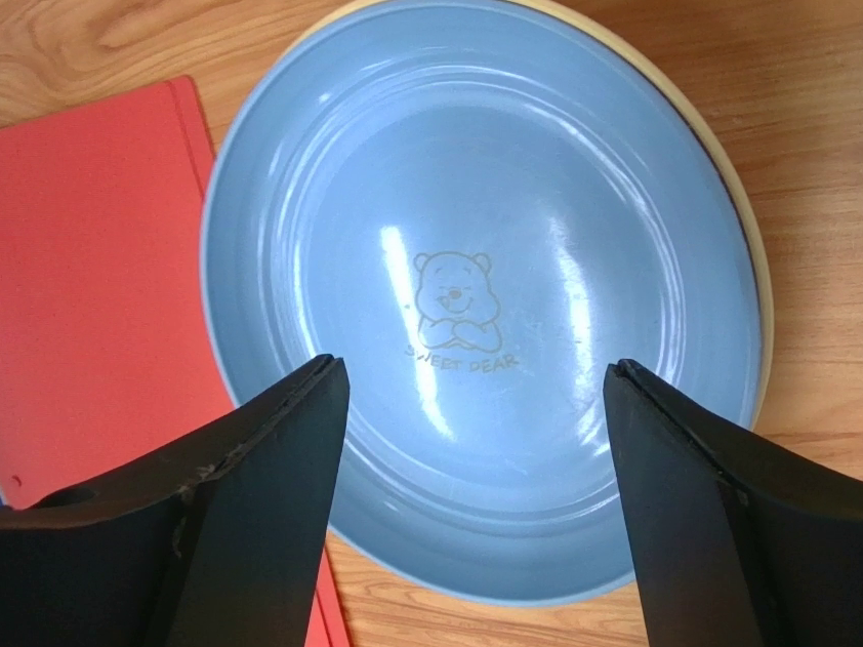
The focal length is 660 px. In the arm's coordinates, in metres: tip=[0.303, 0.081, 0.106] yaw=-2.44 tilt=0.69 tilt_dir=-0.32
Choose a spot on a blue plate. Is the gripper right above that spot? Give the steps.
Blue plate: pixel (473, 232)
Where the gripper would land: (563, 281)
Gap right in the picture ≈ -0.032 m
Gap up in the picture ≈ 0.014 m
Picture right, in the arm's axes = (cos(yaw), sin(yaw)) = (cos(-2.44), sin(-2.44)) = (-0.764, -0.645)
Picture up, in the arm's axes = (-sin(yaw), cos(yaw)) = (0.645, -0.764)
Move = gap right × picture right + gap up × picture up = -0.032 × (-0.764, -0.645) + 0.014 × (0.645, -0.764) = (0.033, 0.010) m
New position = tip + move = (0.303, 0.081) + (0.033, 0.010) = (0.336, 0.091) m
Distance to move = √(0.033² + 0.010²) = 0.034 m
Lined up (within 0.02 m)? 0.034 ≥ 0.02, so no
